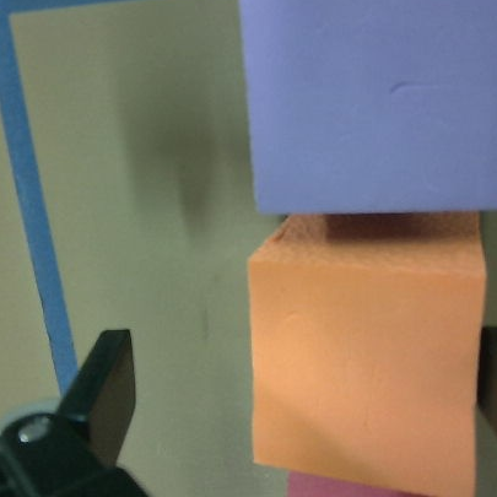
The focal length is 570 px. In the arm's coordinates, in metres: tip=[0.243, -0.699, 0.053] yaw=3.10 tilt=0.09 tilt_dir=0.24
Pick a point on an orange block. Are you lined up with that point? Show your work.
Orange block: pixel (367, 301)
Going straight down, the gripper lands at: (305, 339)
Error right in the picture ≈ 0.015 m
Error up in the picture ≈ 0.017 m
Picture right, in the arm's axes = (cos(yaw), sin(yaw)) = (cos(3.10), sin(3.10)) = (-0.999, 0.042)
Picture up, in the arm's axes = (-sin(yaw), cos(yaw)) = (-0.042, -0.999)
Move = error right * picture right + error up * picture up = 0.015 * (-0.999, 0.042) + 0.017 * (-0.042, -0.999) = (-0.016, -0.016) m
Goal = tip + move = (0.243, -0.699) + (-0.016, -0.016) = (0.227, -0.715) m
Length of the move = sqrt((-0.016)^2 + (-0.016)^2) = 0.023 m
Lined up (within 0.02 m)? 0.023 >= 0.02, so no
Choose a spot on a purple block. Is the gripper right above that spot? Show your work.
Purple block: pixel (381, 52)
Going straight down, the gripper lands at: (305, 339)
Error right in the picture ≈ 0.017 m
Error up in the picture ≈ 0.077 m
Picture right, in the arm's axes = (cos(yaw), sin(yaw)) = (cos(3.10), sin(3.10)) = (-0.999, 0.042)
Picture up, in the arm's axes = (-sin(yaw), cos(yaw)) = (-0.042, -0.999)
Move = error right * picture right + error up * picture up = 0.017 * (-0.999, 0.042) + 0.077 * (-0.042, -0.999) = (-0.020, -0.076) m
Goal = tip + move = (0.243, -0.699) + (-0.020, -0.076) = (0.223, -0.775) m
Length of the move = sqrt((-0.020)^2 + (-0.076)^2) = 0.079 m
Lined up (within 0.02 m)? 0.079 >= 0.02, so no
